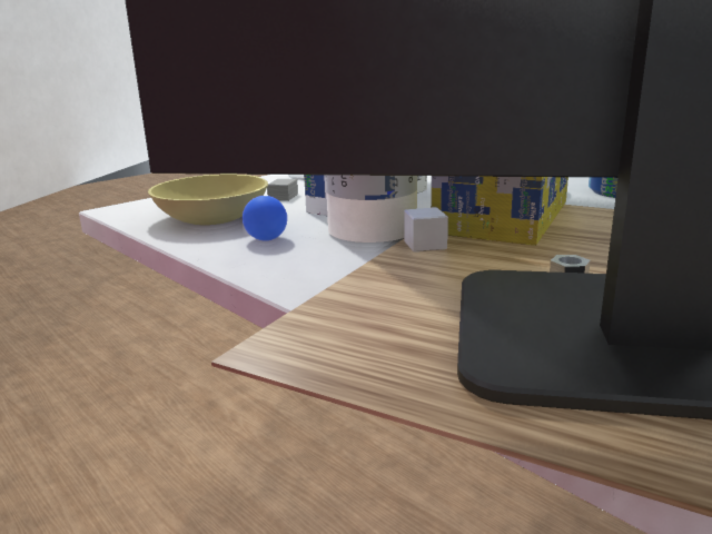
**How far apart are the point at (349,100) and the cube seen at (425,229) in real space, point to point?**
I get 0.198 m.

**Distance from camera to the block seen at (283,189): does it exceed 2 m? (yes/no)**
No

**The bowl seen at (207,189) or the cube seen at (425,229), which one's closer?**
I'd say the cube.

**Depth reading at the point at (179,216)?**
Its depth is about 0.613 m.

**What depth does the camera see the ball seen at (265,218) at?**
It's roughly 0.552 m from the lens.

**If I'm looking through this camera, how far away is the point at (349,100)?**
It's 0.341 m away.

